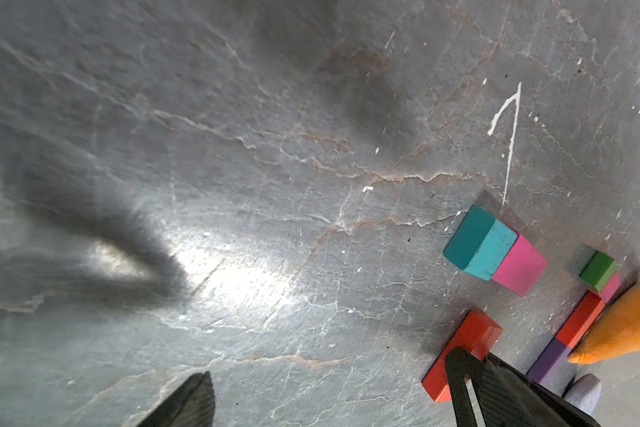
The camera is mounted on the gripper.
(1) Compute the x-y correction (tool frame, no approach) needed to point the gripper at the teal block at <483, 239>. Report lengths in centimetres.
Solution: Right 6.5 centimeters, up 0.3 centimeters.
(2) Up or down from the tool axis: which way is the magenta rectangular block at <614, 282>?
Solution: Down.
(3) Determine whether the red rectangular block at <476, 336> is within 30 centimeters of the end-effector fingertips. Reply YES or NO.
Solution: YES.
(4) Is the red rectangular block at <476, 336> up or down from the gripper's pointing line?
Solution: Down.
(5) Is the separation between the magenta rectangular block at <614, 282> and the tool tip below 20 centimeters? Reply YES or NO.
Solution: NO.
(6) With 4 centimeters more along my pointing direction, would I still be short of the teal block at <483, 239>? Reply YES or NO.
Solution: YES.
